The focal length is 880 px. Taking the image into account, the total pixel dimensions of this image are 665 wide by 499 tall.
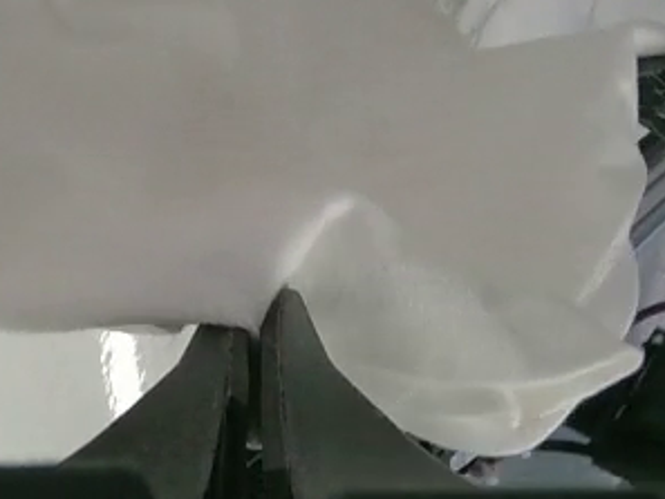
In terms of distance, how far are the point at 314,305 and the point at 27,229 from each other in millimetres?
71

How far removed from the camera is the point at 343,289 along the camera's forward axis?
0.138m

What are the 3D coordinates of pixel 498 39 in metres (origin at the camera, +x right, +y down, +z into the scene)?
(0.077, -0.099, 0.414)

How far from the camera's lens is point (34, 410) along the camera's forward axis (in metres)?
0.269

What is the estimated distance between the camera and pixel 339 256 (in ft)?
0.452

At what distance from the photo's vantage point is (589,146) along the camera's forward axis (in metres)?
0.199

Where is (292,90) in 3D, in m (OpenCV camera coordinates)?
(-0.011, -0.041, 0.226)

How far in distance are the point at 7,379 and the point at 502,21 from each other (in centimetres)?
27.5

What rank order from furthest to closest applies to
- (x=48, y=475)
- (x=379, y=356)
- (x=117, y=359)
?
(x=117, y=359)
(x=379, y=356)
(x=48, y=475)

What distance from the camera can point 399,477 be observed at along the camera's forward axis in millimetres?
74

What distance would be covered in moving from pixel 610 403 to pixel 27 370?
34.1 cm

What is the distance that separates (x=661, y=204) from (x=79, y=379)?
1.853 feet

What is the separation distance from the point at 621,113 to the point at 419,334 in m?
0.093

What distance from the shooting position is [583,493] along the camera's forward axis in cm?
3.5

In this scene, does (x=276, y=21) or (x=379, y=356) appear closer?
(x=379, y=356)

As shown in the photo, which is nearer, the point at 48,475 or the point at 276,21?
the point at 48,475

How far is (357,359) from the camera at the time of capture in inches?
5.40

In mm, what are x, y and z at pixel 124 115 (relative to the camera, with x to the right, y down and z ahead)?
(-47, -31, 196)

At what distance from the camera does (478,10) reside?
387 mm

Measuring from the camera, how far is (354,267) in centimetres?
14.0

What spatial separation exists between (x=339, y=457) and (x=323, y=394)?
17mm

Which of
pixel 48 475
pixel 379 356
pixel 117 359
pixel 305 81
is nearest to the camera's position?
pixel 48 475
